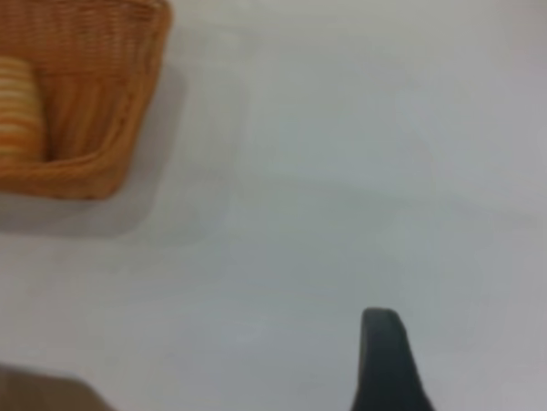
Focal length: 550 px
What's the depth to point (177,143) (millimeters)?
Roughly 518 millimeters.

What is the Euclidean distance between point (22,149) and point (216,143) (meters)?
Roughly 0.165 meters.

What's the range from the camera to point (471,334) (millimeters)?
Roughly 434 millimeters.

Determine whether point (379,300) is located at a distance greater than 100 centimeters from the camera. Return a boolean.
False

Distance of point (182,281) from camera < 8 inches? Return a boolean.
False

